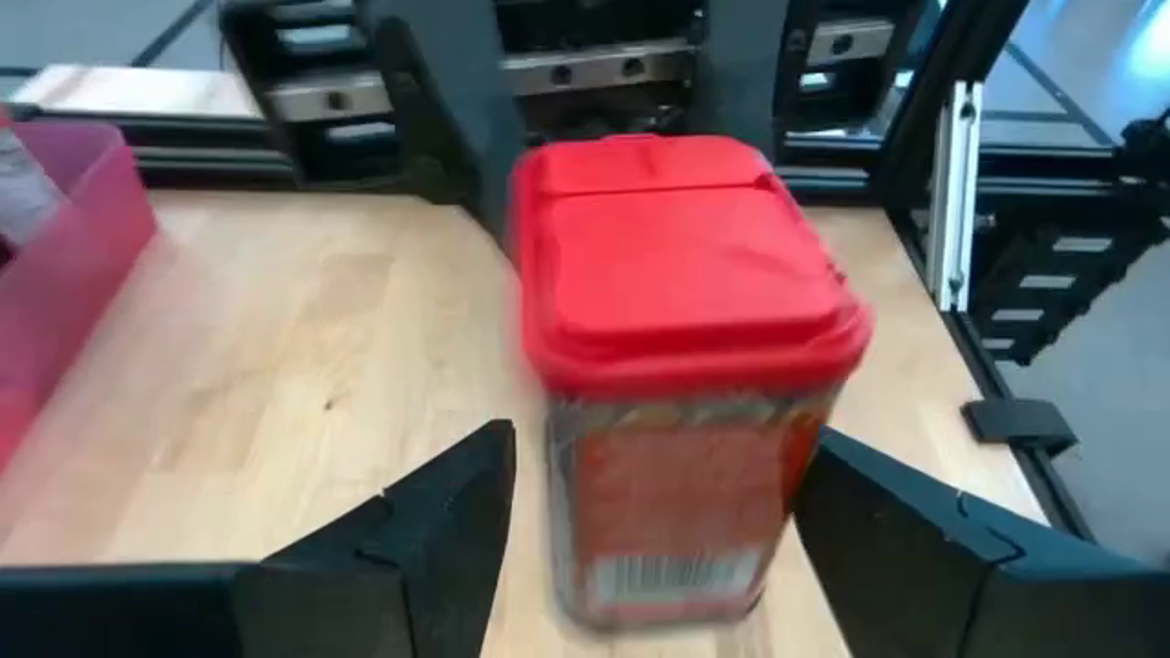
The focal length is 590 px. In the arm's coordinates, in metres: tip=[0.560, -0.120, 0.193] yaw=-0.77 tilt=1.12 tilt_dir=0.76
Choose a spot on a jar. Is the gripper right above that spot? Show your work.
Jar: at (677, 366)
Spot straight below the gripper: (644, 438)
Gap right in the image ≈ -0.002 m
Gap up in the image ≈ -0.018 m (measured in the arm's xy plane; from this camera angle, the point appears above the landing spot)
Image right, in the arm's axes = (cos(yaw), sin(yaw)) = (cos(-0.77), sin(-0.77)) = (0.718, -0.696)
Image up, in the arm's axes = (-sin(yaw), cos(yaw)) = (0.696, 0.718)
Move = gap right * image right + gap up * image up = -0.002 * (0.718, -0.696) + (-0.018) * (0.696, 0.718) = (-0.014, -0.012) m
Goal = tip + move = (0.560, -0.120) + (-0.014, -0.012) = (0.546, -0.132) m
Distance to move = sqrt((-0.014)^2 + (-0.012)^2) = 0.018 m
Lined up (within 0.02 m)? 0.018 < 0.02, so yes
